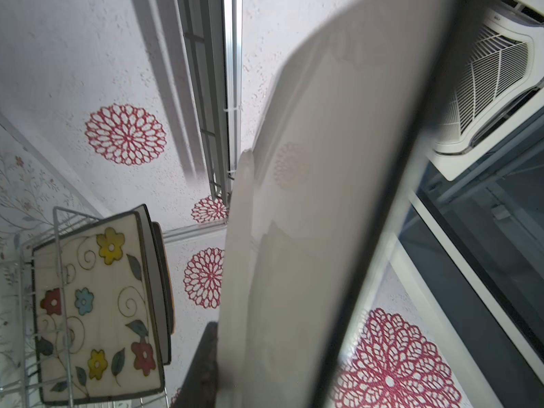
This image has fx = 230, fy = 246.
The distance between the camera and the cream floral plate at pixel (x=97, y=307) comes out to 28.7 centimeters.
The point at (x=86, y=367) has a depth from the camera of 27.6 centimeters.
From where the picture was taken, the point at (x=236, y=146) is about 58.0 centimeters away.
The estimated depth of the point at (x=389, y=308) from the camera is 86.0 centimeters.
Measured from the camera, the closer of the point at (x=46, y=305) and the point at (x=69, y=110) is the point at (x=46, y=305).
